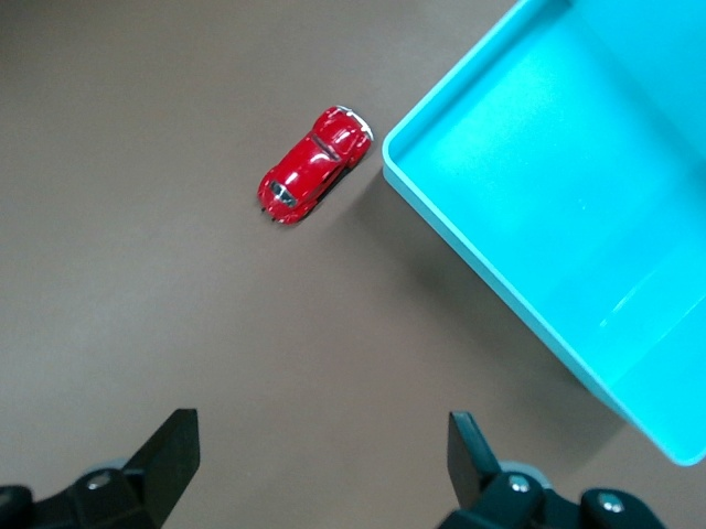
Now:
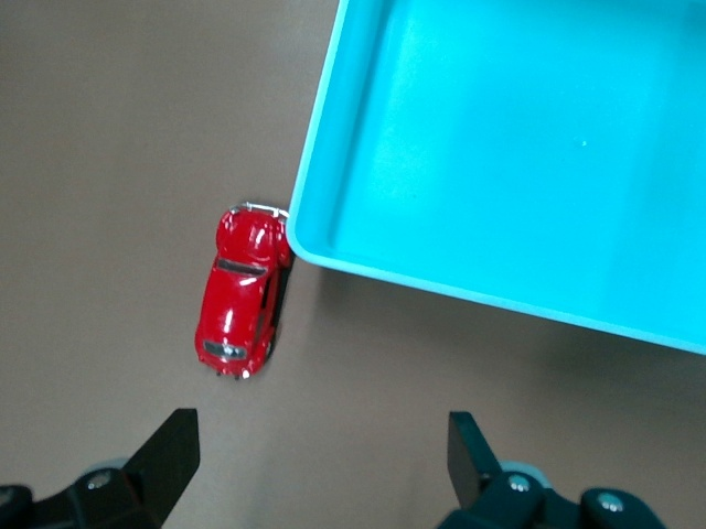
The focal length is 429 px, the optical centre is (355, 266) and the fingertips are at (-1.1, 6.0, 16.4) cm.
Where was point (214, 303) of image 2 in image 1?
[293, 159]
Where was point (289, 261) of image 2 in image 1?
[353, 165]
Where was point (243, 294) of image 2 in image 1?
[315, 166]
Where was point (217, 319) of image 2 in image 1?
[290, 171]
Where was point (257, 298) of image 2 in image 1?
[323, 174]
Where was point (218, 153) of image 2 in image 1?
[348, 64]
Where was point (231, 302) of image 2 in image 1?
[305, 166]
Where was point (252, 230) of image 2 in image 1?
[341, 129]
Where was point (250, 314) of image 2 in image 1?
[310, 183]
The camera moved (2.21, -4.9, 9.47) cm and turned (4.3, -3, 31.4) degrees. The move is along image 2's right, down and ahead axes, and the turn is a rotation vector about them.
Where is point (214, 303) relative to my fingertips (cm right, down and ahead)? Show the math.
In image 1: (293, 159)
Lens distortion: small
Without the rotation = (293, 159) rotated by (-4.3, 3, -31.4) degrees = (278, 233)
Parallax in y = 233 - 303 = -70 px
Pixels from centre = 233 - 266 = -33 px
Depth = (focal length * move down - pixels from centre * move ahead) / parallax = (429 * (-4.9) - (-33) * 9.47) / (-70) = (-2102.1 - (-312.51)) / (-70) = -1789.59 / (-70) = 25.6 cm
Right of the camera = (x - centre x) * depth / focal length = (214 - 355) * 25.6 / 429 = -8.4 cm
Down from the camera = (y - centre y) * depth / focal length = (303 - 266) * 25.6 / 429 = 2.2 cm
From the fingertips = (right, down, depth) - fingertips = (-8.4, 2.2, 25.6) - (-1.1, 6.0, 16.4) = (-7.3, -3.8, 9.2) cm
Would the fingertips close on that exact spot? no
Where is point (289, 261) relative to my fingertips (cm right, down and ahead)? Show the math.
In image 1: (353, 165)
Lens distortion: small
Without the rotation = (353, 165) rotated by (-4.3, 3, -31.4) degrees = (331, 207)
Parallax in y = 207 - 261 = -54 px
Pixels from centre = 207 - 266 = -59 px
Depth = (focal length * move down - pixels from centre * move ahead) / parallax = (429 * (-4.9) - (-59) * 9.47) / (-54) = (-2102.1 - (-558.73)) / (-54) = -1543.37 / (-54) = 28.6 cm
Right of the camera = (x - centre x) * depth / focal length = (289 - 355) * 28.6 / 429 = -4.4 cm
Down from the camera = (y - centre y) * depth / focal length = (261 - 266) * 28.6 / 429 = -0.3 cm
From the fingertips = (right, down, depth) - fingertips = (-4.4, -0.3, 28.6) - (-1.1, 6.0, 16.4) = (-3.3, -6.3, 12.2) cm
Would the fingertips close on that exact spot? no
